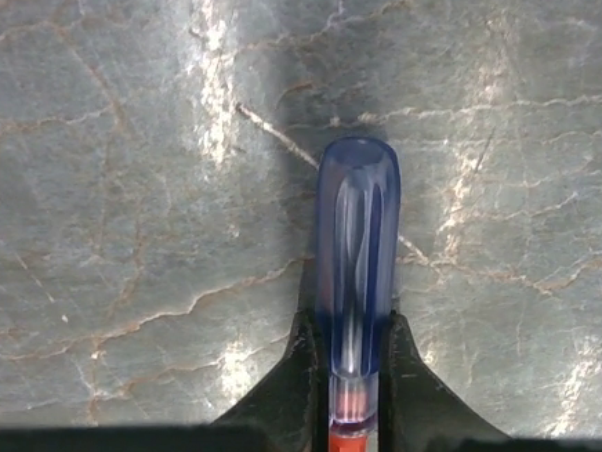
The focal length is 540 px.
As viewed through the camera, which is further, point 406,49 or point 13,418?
point 13,418

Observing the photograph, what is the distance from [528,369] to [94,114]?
137mm

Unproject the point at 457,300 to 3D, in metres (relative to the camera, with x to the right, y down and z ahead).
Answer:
(0.043, 0.021, 0.145)

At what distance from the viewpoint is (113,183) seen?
133 millimetres

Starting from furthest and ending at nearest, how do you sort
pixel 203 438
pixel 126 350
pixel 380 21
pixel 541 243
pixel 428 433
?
pixel 126 350
pixel 541 243
pixel 380 21
pixel 428 433
pixel 203 438

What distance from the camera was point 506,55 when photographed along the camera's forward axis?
0.113 metres

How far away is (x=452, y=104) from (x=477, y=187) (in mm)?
22

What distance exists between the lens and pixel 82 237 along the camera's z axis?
0.462 feet

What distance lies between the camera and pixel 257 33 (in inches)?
4.50

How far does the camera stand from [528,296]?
0.470 ft

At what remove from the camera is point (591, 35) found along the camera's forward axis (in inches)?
4.30

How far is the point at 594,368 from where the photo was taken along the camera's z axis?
0.155 metres

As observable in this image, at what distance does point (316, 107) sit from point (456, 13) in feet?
0.114

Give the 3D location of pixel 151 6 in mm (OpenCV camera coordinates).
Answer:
(-29, -43, 113)

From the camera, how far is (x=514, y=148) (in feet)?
0.402

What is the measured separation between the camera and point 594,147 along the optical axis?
0.121m

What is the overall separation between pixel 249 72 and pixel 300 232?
4.0 centimetres

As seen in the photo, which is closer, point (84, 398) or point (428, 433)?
point (428, 433)

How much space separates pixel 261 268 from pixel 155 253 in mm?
27

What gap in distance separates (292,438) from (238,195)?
0.074m

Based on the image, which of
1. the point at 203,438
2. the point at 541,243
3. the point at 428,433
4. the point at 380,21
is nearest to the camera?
the point at 203,438

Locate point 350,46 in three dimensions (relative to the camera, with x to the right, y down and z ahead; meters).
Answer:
(0.010, -0.037, 0.114)
